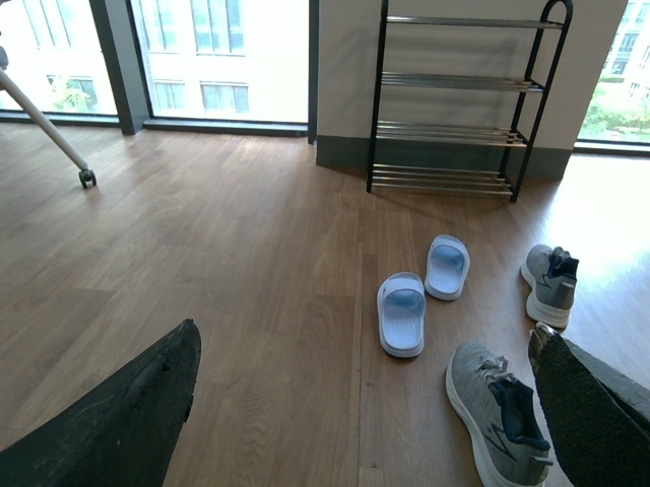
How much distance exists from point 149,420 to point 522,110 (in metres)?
1.501

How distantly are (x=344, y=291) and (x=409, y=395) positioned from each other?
0.283 m

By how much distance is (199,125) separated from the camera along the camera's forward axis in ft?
6.159

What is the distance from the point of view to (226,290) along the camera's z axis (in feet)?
2.966

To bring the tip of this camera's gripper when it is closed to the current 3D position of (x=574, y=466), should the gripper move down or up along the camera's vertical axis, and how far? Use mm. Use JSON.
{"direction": "down", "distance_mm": 24}

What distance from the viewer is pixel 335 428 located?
2.057 ft

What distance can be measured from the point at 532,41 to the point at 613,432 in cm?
141.8

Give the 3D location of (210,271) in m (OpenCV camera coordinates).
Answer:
(-0.271, 0.052, 0.964)

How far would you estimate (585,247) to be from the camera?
106.3 centimetres

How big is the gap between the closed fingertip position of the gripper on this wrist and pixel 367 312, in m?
0.750

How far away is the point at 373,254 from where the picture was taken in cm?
102.1

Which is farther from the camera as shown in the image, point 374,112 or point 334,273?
point 374,112

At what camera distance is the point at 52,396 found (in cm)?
66.7

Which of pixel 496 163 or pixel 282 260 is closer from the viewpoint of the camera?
pixel 282 260

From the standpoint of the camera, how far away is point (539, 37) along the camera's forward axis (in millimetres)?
1184

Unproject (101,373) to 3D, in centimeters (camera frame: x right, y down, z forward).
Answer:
(-39.4, 21.8, 70.8)

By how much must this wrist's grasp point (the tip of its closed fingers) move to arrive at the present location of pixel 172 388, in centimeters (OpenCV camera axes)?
(-4.1, 0.8, -1.6)

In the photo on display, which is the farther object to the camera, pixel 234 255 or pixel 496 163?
pixel 496 163

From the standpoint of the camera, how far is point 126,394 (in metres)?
0.072

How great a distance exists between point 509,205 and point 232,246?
847 millimetres

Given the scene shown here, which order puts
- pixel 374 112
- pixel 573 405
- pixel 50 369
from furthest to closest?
pixel 374 112 → pixel 50 369 → pixel 573 405

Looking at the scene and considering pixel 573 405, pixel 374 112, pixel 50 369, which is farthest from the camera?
pixel 374 112

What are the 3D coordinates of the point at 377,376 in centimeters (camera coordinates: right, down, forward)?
(9.1, 22.2, 70.8)

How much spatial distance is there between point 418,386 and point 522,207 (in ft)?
2.636

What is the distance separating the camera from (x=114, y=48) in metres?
1.628

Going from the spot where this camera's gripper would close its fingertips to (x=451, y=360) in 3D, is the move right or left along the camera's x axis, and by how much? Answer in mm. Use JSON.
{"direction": "right", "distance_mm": 205}

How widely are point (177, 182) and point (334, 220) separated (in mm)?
607
